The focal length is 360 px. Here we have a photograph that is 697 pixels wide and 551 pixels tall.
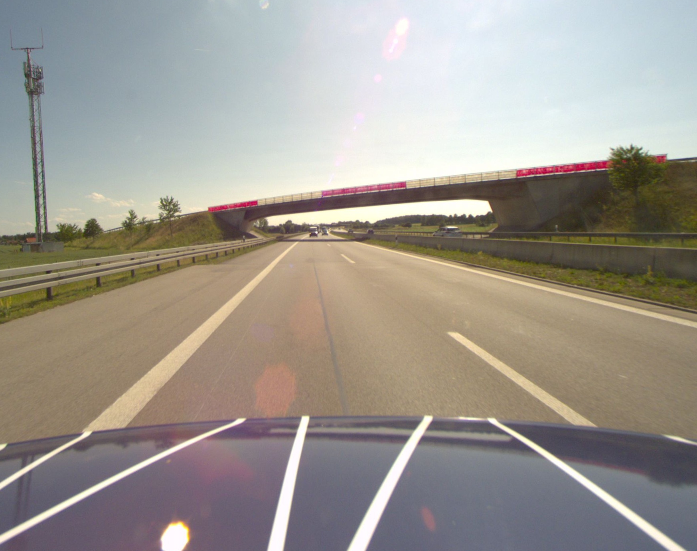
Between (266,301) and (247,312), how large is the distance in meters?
1.07

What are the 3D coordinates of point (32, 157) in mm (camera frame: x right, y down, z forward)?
(-59850, -21986, 60099)

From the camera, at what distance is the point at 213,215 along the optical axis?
66.8 m

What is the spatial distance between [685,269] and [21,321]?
13.8m

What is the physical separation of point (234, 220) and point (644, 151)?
5845 centimetres

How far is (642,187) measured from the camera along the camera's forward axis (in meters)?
39.1

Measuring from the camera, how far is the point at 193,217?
6878 centimetres

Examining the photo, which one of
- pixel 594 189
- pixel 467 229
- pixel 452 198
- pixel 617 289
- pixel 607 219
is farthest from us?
pixel 452 198

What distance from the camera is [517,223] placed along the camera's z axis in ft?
172

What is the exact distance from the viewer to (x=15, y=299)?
6.75 m

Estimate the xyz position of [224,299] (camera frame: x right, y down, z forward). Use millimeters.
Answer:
(-3158, 603, 8920)

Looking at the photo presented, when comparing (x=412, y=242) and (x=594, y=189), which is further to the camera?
(x=594, y=189)

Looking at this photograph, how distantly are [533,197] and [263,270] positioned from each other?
42.1 m

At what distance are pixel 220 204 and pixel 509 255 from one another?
6291 cm

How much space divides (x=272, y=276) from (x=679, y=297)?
10.6m

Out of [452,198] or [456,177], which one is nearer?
[456,177]

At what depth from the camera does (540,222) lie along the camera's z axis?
47636 mm

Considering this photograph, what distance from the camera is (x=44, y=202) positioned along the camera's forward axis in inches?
2419

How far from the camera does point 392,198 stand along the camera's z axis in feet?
180

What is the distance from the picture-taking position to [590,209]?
1614 inches

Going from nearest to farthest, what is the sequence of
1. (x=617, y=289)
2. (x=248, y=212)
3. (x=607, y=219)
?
(x=617, y=289), (x=607, y=219), (x=248, y=212)

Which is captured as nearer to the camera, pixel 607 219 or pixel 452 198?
pixel 607 219

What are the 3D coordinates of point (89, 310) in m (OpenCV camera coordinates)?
(-5.92, 0.80, 7.74)
